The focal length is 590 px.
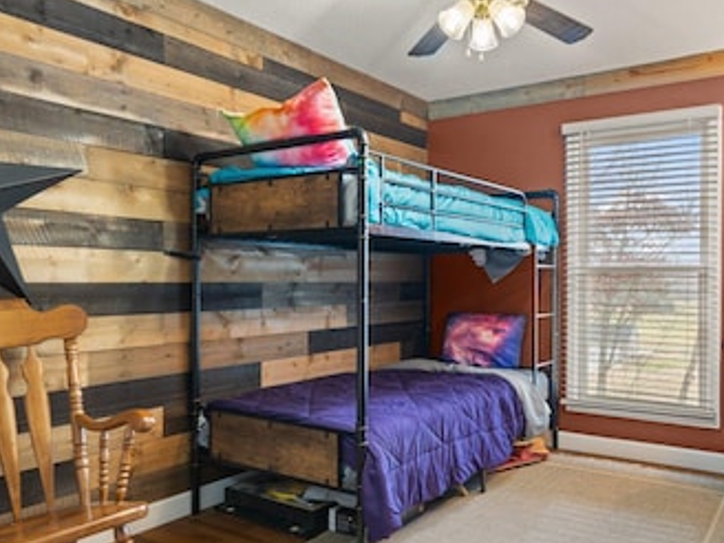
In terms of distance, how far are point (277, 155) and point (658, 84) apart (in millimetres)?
2344

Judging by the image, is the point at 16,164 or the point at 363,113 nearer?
the point at 16,164

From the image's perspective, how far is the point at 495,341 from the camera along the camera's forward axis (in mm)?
3747

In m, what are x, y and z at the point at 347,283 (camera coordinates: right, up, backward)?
(-0.05, -0.08, -3.82)

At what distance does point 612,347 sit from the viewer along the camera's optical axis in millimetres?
3524

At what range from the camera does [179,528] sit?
2.77 meters

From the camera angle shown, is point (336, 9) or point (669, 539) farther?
point (336, 9)

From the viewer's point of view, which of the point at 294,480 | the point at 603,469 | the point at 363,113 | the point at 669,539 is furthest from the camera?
the point at 363,113

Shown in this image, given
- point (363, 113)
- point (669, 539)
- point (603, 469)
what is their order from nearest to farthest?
point (669, 539) → point (603, 469) → point (363, 113)

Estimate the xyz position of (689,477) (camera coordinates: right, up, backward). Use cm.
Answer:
(183, -115, -297)

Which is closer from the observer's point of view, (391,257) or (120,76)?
(120,76)

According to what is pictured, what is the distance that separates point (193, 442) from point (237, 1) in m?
2.12

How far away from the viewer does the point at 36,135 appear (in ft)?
8.33

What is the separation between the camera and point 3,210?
239 cm

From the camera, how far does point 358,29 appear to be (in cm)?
325

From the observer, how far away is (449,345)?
3950 millimetres

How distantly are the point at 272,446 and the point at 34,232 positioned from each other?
48.2 inches

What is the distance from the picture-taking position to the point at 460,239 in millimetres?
2920

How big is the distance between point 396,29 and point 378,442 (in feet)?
7.08

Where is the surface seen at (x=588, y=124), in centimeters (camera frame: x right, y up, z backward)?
(146, 94, -358)

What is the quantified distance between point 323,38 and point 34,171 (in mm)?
1686

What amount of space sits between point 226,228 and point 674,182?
2.53 m

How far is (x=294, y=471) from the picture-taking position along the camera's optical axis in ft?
8.15
